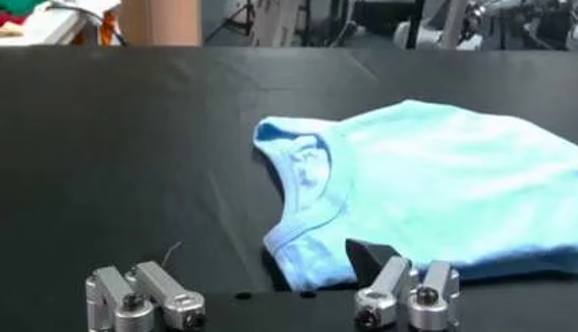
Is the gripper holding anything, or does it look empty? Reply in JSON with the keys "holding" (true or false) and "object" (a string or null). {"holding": false, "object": null}
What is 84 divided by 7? 12
Tell me the distance from the viewpoint to the T-shirt @ x=465, y=188. Approx. 0.356 m.
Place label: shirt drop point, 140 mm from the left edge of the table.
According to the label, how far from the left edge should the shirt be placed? The shirt should be placed 140 mm from the left edge of the table.
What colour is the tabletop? Black
Find the depth of point x=184, y=39. Approx. 1.658 m.
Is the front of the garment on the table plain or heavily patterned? Mostly plain
